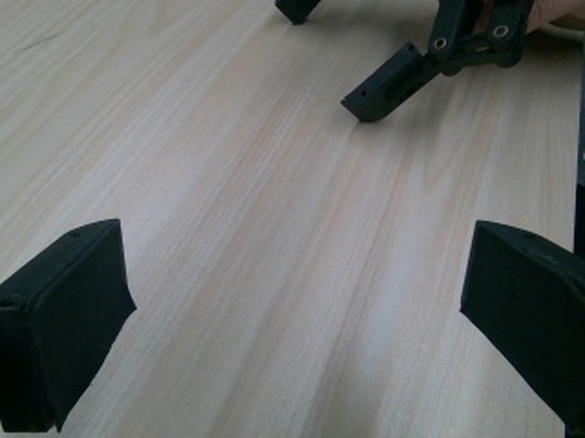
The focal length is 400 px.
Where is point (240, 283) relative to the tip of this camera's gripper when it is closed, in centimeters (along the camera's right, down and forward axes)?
(-2.1, 1.8, 4.3)

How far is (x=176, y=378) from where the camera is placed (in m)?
0.136

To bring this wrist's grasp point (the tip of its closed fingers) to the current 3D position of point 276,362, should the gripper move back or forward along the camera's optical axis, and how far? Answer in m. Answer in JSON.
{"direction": "forward", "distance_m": 0.029}

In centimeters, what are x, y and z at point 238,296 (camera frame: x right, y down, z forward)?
(-2.1, 3.0, 15.4)

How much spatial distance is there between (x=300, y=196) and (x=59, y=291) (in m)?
0.128

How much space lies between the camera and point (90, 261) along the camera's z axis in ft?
0.244

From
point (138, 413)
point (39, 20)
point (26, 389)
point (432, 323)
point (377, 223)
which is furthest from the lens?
point (39, 20)

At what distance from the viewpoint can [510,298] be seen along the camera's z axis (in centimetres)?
8.4

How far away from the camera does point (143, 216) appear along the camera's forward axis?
0.168 m

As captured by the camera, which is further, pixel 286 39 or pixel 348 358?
pixel 286 39

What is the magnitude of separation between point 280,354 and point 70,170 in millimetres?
127

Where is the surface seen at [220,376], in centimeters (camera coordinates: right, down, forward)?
(-2.6, 5.6, 13.8)

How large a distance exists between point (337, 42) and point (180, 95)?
104 millimetres

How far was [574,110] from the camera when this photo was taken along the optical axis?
23.2 centimetres

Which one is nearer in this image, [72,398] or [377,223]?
[72,398]

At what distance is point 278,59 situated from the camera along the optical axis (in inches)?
9.18

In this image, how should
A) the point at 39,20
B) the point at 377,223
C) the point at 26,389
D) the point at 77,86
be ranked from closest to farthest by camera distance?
the point at 26,389, the point at 377,223, the point at 77,86, the point at 39,20

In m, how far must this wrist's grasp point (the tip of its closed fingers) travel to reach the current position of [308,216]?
0.064

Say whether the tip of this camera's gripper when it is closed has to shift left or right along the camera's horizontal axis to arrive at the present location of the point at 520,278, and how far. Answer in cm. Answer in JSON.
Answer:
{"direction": "right", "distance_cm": 4.4}

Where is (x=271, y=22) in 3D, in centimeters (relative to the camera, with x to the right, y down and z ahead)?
(-1.4, -12.5, 25.2)

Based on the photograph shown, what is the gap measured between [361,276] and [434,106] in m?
0.114

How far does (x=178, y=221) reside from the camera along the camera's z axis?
0.554 ft

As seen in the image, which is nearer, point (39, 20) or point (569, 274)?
point (569, 274)

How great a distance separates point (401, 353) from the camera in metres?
0.150

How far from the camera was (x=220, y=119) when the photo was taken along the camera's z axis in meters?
0.203

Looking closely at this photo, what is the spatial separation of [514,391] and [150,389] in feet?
0.421

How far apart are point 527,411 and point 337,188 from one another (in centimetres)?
11.0
